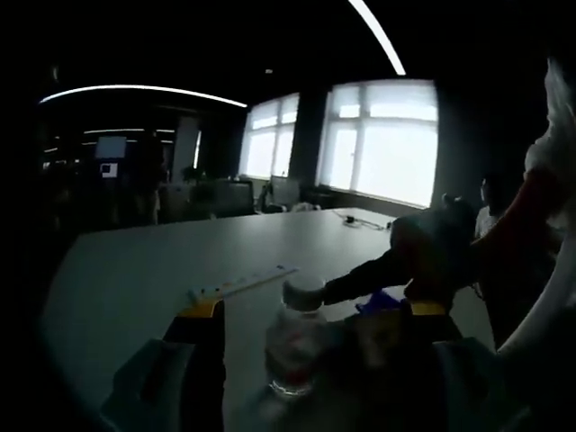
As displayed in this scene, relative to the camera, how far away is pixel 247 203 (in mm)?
2068

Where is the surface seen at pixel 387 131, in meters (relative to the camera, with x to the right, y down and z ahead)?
(1.075, -1.214, 2.203)

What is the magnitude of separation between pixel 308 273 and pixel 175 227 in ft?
2.01

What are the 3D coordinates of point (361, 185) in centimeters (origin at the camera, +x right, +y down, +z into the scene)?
(75.3, -50.8, 256.6)

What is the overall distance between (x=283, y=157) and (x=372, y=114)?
185.1 centimetres

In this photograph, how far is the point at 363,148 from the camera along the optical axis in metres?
2.47

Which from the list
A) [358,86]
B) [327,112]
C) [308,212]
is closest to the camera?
[308,212]

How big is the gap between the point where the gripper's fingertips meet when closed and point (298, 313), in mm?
19

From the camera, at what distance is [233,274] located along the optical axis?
44.2 cm

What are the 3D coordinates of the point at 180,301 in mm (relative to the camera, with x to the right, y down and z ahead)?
(-255, 158, 297)

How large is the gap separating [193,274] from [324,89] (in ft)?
10.99

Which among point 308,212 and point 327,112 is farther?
point 327,112

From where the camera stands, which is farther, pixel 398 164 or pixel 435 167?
pixel 398 164

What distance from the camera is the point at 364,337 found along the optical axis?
8.48 inches

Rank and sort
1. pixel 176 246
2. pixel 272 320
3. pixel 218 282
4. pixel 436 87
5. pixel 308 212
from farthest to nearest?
1. pixel 436 87
2. pixel 308 212
3. pixel 176 246
4. pixel 218 282
5. pixel 272 320

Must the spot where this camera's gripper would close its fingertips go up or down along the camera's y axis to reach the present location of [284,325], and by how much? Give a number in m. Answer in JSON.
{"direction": "down", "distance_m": 0.031}

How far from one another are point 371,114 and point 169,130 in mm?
5070

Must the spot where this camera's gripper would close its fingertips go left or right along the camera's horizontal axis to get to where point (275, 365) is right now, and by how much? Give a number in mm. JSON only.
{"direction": "left", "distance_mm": 27}

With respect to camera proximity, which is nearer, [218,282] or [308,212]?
[218,282]

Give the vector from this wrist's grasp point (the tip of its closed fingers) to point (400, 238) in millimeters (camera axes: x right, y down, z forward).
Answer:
(91, -36, 40)

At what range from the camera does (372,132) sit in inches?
92.28

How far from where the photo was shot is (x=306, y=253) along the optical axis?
655 mm

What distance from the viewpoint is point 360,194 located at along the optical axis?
2517mm

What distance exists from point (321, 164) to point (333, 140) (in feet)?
1.39

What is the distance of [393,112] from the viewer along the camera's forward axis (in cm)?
208.8

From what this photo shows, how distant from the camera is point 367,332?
0.22 m

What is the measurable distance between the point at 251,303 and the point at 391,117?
8.811ft
